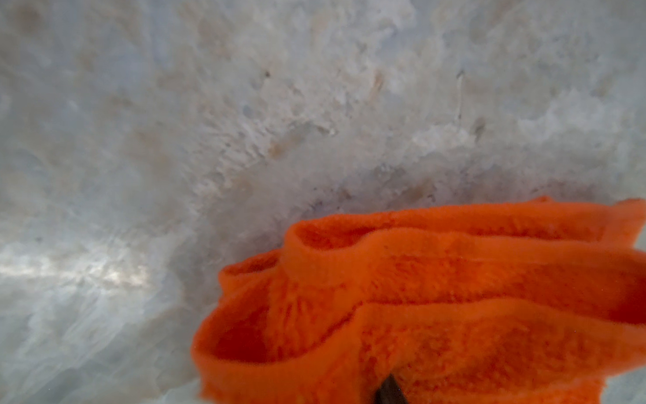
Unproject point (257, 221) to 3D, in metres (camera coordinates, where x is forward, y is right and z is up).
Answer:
(0.078, -0.017, -0.005)

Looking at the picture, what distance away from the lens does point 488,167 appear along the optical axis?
0.091 m

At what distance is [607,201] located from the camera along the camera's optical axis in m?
0.110

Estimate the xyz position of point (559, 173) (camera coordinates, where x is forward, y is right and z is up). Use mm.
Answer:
(99, 81, 9)

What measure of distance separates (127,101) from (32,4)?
1.9 centimetres

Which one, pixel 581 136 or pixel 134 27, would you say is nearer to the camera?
pixel 134 27

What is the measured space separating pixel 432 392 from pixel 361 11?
9.8cm

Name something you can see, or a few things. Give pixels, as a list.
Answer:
- orange cloth [455,318]

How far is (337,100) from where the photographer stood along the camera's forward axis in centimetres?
7.4

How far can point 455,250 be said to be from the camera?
0.249 feet

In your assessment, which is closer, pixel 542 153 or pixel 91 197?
pixel 91 197

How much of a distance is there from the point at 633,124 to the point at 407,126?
0.088 metres

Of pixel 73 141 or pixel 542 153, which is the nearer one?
pixel 73 141

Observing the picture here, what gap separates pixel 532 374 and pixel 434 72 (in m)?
0.082

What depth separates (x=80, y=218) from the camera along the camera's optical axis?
0.222 feet

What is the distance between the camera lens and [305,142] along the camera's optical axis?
7.5 centimetres

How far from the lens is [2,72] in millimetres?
57

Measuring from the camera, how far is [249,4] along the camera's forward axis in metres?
0.063
